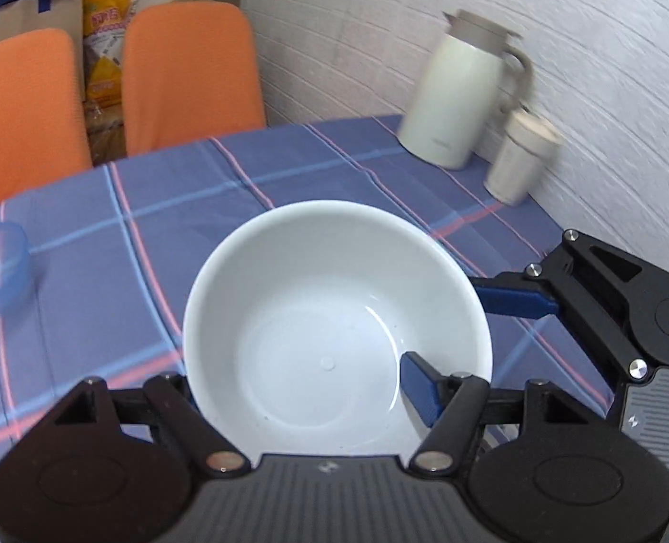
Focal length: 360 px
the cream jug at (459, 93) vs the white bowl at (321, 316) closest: white bowl
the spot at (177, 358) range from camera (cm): 24.5
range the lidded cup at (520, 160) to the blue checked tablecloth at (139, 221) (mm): 516
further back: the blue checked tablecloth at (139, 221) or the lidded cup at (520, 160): lidded cup
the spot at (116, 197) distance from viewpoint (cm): 34.0
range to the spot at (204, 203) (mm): 365
